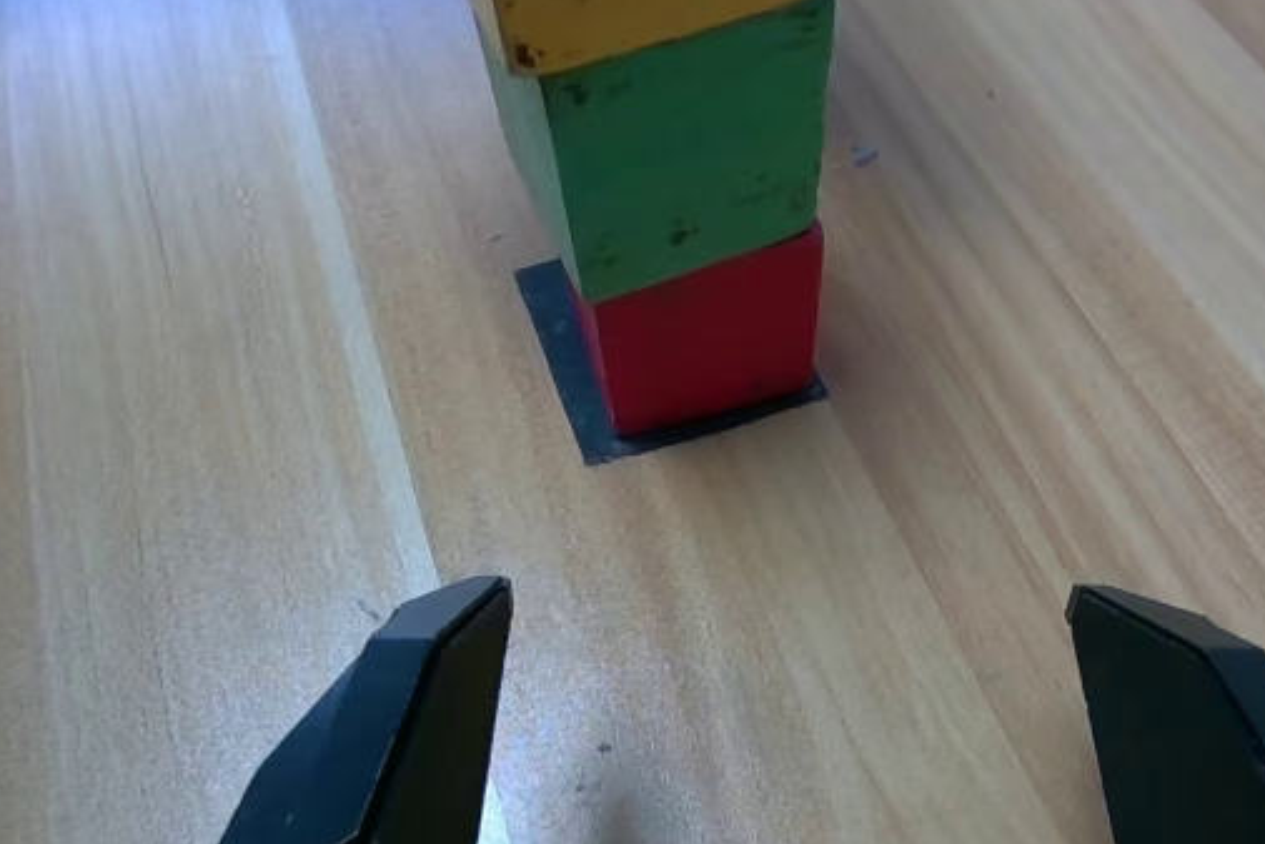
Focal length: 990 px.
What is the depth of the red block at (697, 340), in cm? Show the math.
True span ≈ 4.1 cm
Opposite edges: (596, 371), (817, 305)
Span in pixels = sqrt((817 - 596)^2 + (371 - 305)^2) = 231 px
Depth = focal length * true span / span in pixels = 990 * 4.1 / 231 = 17.6 cm
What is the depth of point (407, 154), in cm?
23.4
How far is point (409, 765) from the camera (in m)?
0.088
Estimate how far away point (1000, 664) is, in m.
0.168
